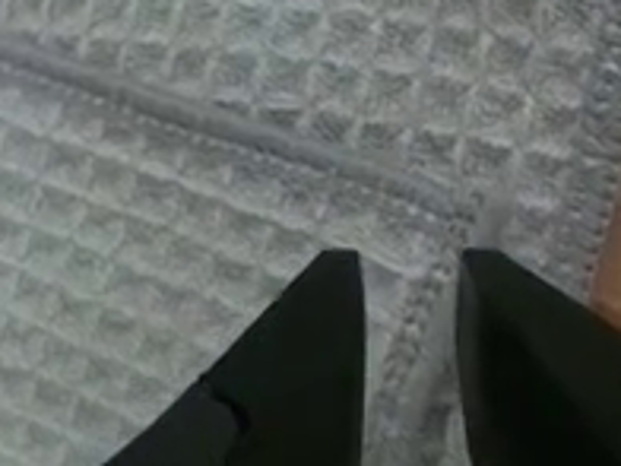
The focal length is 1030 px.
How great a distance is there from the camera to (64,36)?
151 millimetres

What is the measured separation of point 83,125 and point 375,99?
0.144 ft

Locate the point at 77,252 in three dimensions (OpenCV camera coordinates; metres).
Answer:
(-0.033, 0.002, 0.151)

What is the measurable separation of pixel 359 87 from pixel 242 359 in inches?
2.49

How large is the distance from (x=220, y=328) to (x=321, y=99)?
34mm

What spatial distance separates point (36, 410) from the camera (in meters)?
0.154

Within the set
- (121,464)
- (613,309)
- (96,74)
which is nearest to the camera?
(121,464)

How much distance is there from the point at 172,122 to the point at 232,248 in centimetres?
2.0

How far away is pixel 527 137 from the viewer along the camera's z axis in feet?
0.422

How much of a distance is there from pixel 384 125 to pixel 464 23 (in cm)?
1.7

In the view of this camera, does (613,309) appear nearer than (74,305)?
Yes

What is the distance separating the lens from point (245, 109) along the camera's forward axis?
141mm

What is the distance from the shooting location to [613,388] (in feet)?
0.244

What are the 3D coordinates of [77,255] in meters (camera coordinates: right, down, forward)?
(-0.033, 0.003, 0.151)

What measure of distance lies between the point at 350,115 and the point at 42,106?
0.047 m

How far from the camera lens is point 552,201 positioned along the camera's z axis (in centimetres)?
12.8

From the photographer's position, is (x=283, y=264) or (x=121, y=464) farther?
(x=283, y=264)

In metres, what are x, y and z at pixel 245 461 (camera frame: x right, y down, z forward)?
(-0.004, 0.014, 0.065)

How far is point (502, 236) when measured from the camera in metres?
0.130

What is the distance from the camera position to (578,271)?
0.128 meters

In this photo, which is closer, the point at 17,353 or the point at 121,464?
the point at 121,464

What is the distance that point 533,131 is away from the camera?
128mm

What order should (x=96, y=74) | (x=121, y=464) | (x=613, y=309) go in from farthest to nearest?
(x=96, y=74) → (x=613, y=309) → (x=121, y=464)
